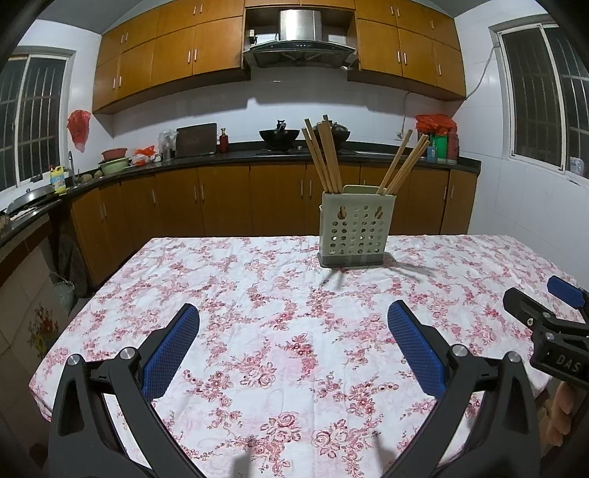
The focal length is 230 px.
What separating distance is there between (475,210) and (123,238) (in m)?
3.07

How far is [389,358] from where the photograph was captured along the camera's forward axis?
0.23m

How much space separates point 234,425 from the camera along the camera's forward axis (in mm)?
154

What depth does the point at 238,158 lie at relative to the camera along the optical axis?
1.42 metres

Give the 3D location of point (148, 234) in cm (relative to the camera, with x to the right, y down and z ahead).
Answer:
(-121.5, -3.8, 162.3)

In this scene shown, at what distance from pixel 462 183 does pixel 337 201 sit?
1.80 meters

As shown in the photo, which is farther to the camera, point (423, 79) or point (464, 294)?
point (423, 79)

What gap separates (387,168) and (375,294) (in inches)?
53.99

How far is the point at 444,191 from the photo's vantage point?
1.52 metres

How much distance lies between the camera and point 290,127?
184.4 centimetres

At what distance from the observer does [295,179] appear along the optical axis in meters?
1.49

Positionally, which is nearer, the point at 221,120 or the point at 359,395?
the point at 359,395

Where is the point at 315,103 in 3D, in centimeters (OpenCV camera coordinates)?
(19.6, -120.1, 176.1)

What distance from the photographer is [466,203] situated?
5.119 ft

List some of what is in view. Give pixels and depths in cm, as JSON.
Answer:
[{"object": "table", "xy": [258, 331], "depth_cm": 27.5}, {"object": "dark kitchen counter", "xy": [239, 156], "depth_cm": 147.3}, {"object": "pale green perforated utensil holder", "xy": [355, 230], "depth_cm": 39.6}]

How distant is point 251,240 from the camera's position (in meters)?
0.53

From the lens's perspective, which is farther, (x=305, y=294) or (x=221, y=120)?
(x=221, y=120)

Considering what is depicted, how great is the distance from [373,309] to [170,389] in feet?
0.94
